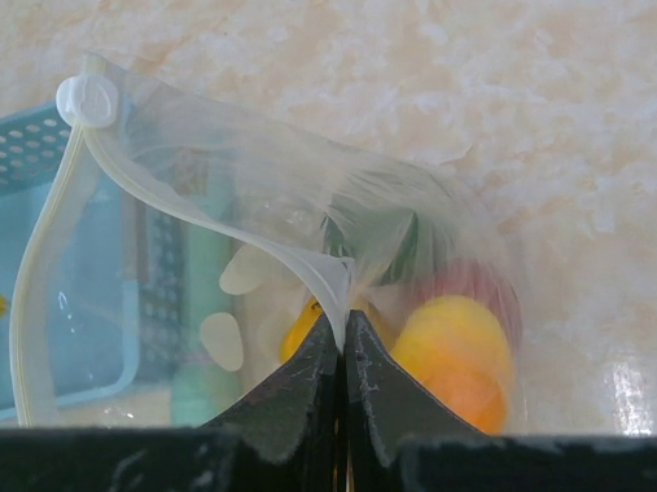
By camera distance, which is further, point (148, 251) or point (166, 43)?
point (166, 43)

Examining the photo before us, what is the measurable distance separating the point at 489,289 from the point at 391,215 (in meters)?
0.084

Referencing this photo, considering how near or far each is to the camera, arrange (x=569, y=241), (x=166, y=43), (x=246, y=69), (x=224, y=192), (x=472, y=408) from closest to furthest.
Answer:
(x=472, y=408)
(x=569, y=241)
(x=224, y=192)
(x=246, y=69)
(x=166, y=43)

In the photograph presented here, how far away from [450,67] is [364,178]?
10.4 centimetres

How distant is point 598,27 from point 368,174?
0.191 meters

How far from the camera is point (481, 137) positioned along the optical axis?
38.5 centimetres

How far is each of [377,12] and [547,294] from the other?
10.01 inches

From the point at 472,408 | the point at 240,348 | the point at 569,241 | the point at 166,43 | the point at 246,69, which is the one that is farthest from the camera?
the point at 166,43

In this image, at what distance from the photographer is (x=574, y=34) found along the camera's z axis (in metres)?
0.385

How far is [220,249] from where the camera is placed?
39.8 centimetres

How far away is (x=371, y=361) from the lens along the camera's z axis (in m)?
0.105

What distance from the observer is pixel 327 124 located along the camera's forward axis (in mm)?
424

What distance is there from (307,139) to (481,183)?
134mm

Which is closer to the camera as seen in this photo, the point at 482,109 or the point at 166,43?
the point at 482,109

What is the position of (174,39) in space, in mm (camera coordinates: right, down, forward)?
(-134, -180, 494)

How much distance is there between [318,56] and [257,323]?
0.705 ft

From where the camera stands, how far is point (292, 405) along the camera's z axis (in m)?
0.085

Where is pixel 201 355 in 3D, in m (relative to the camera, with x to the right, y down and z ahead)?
(-0.084, 0.073, 0.378)

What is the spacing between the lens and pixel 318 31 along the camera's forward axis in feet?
1.477

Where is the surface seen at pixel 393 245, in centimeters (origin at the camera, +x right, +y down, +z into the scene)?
(4.4, 0.0, 37.6)

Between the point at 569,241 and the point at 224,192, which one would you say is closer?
the point at 569,241

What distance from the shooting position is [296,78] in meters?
0.445

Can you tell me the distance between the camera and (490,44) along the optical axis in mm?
402
